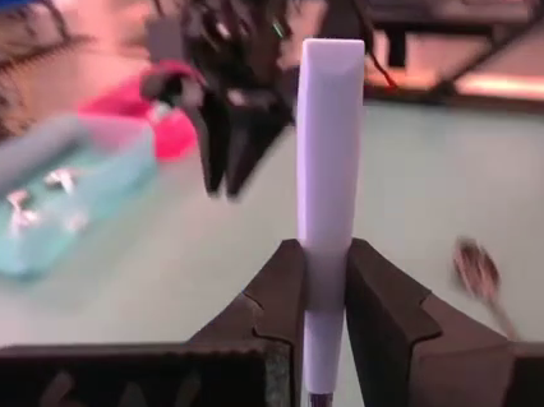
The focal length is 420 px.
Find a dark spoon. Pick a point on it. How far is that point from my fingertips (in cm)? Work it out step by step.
Where the fingertips would meet: at (324, 258), depth ~ 11.0 cm
Dark spoon: at (476, 269), depth ~ 40.4 cm
Ahead = object depth - fingertip depth = 40.4 - 11.0 = 29.4 cm
Right of the fingertips ~ 17.7 cm
Down from the fingertips ~ 6.3 cm
Distance = sqrt(ahead**2 + right**2 + down**2) = sqrt(29.4**2 + 17.7**2 + 6.3**2) = 34.9 cm
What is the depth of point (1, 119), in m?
2.943
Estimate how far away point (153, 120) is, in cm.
75.0
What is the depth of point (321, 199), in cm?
9.7
